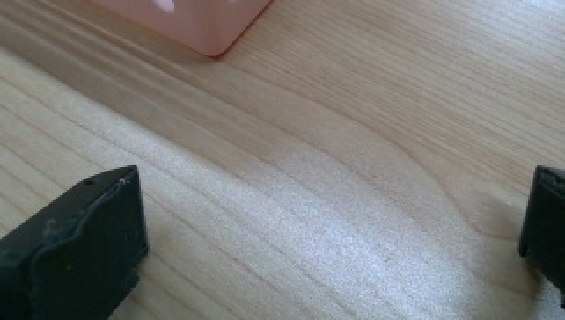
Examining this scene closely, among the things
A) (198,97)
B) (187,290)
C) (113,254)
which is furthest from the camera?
(198,97)

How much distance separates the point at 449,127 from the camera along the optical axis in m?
0.110

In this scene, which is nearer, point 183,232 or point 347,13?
point 183,232

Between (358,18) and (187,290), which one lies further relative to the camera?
(358,18)

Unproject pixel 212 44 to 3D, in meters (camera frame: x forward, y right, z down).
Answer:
(0.116, -0.021, -0.035)

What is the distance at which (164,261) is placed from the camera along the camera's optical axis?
98 mm

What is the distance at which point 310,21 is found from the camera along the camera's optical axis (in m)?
0.129

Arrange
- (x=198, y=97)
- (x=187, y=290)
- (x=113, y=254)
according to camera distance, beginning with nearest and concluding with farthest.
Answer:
1. (x=113, y=254)
2. (x=187, y=290)
3. (x=198, y=97)

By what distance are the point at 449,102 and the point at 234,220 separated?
0.238 ft

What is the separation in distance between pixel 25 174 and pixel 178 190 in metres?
0.045

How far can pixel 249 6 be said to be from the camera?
11.8 cm

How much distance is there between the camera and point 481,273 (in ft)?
0.305

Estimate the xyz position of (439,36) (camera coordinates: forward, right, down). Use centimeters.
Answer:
(12.5, 5.2, -4.1)

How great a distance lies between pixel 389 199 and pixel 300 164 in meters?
0.026

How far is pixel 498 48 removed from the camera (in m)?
0.122

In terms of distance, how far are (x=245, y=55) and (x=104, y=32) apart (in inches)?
1.95

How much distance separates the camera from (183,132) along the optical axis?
11.4 cm

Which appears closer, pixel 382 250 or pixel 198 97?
pixel 382 250

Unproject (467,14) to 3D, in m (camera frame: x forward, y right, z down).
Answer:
(0.128, 0.064, -0.050)

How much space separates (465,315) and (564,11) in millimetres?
110

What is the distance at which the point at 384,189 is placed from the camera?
103 millimetres

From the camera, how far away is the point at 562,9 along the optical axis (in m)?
0.127
